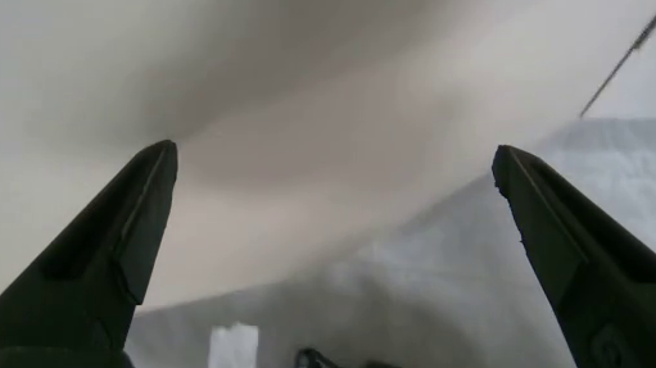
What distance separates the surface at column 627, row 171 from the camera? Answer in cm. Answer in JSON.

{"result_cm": 59.5}

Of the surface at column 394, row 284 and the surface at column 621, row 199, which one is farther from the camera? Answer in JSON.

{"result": "surface at column 394, row 284"}

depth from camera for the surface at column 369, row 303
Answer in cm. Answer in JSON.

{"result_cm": 70.4}

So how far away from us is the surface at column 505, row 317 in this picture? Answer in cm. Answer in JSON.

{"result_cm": 62.8}

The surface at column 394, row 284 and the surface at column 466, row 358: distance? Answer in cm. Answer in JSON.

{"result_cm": 14.7}

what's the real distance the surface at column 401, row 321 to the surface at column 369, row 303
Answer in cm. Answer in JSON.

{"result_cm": 5.7}

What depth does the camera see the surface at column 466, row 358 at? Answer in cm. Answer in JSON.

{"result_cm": 64.0}

